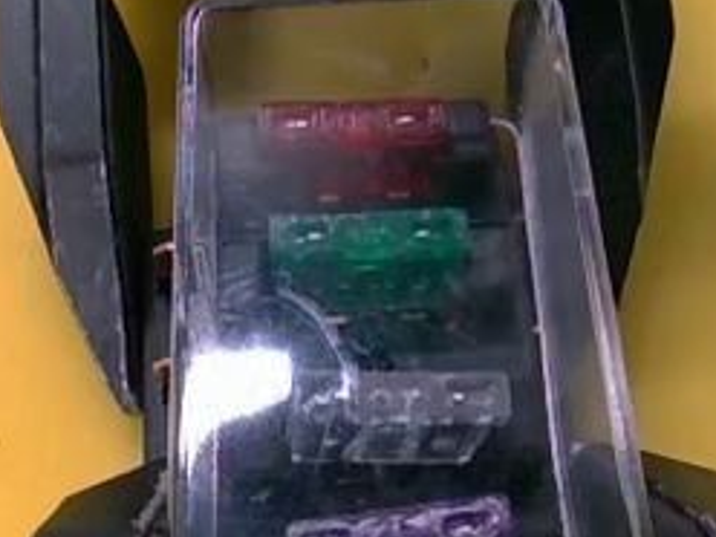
1. Quick one: depth of the green fuse @ (x=339, y=258)? Spell it out.
Eleven centimetres
2. What is the length of the green fuse @ (x=339, y=258) at its widest or tallest, whichever is longer? Spell it out.
Two centimetres
